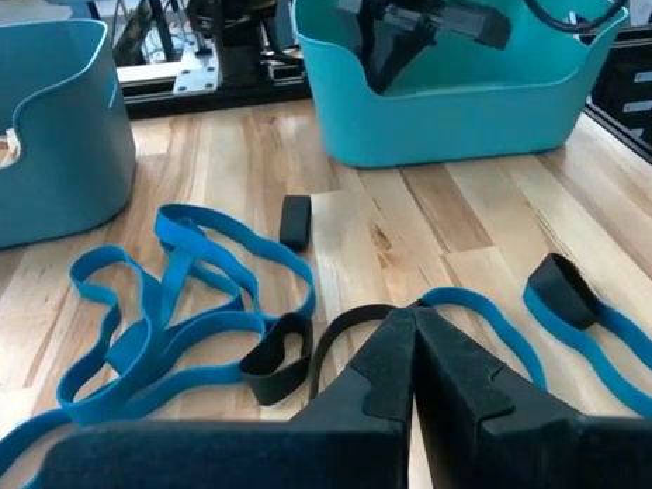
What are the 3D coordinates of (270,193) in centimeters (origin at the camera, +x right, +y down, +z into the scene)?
(-4.8, -4.5, 41.1)

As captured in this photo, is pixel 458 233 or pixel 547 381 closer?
pixel 547 381

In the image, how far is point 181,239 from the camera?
1.101 ft

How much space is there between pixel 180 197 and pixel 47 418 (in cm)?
21.5

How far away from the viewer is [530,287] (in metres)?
0.278

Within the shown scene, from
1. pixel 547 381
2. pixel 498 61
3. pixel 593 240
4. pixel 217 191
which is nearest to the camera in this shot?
pixel 547 381

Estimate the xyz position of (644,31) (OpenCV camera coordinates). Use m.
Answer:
(0.440, -0.296, 0.586)

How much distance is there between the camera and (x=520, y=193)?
37.4 cm

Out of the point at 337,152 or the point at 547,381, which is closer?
the point at 547,381

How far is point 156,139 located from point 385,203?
273 millimetres

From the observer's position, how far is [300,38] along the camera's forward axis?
1.222ft

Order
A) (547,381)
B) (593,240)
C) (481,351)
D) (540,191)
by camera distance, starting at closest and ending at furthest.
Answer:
(481,351) → (547,381) → (593,240) → (540,191)

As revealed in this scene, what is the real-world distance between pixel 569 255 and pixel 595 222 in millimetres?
48

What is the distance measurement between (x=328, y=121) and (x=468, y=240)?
167mm

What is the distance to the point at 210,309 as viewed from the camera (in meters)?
0.310

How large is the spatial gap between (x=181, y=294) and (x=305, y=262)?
0.087 meters

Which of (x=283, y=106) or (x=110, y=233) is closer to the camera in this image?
(x=110, y=233)

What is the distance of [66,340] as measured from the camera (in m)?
0.304

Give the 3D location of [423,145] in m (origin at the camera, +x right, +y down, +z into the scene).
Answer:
(0.089, -0.090, 0.408)

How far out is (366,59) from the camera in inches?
14.45

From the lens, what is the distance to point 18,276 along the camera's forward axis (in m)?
0.358

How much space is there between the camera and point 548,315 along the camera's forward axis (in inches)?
10.34
